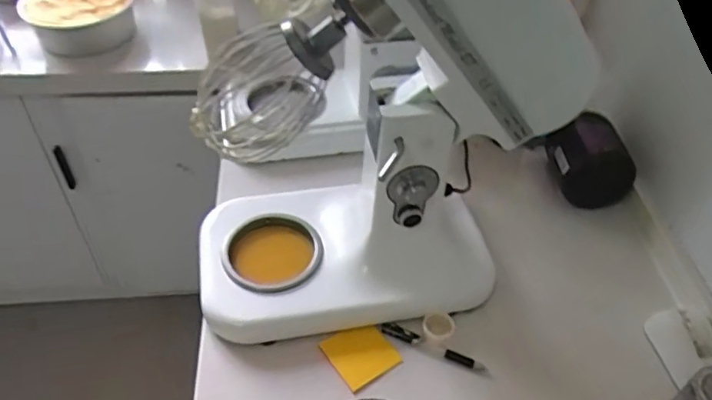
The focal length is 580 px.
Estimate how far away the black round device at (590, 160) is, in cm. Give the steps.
Endpoints: (568, 125), (613, 204)
Real size ≈ 14.2 cm
Size in pixels = √((613 − 568)² + (204 − 125)²) = 91 px
Depth = focal length × real size / size in pixels = 580 × 14.2 / 91 = 90.5 cm
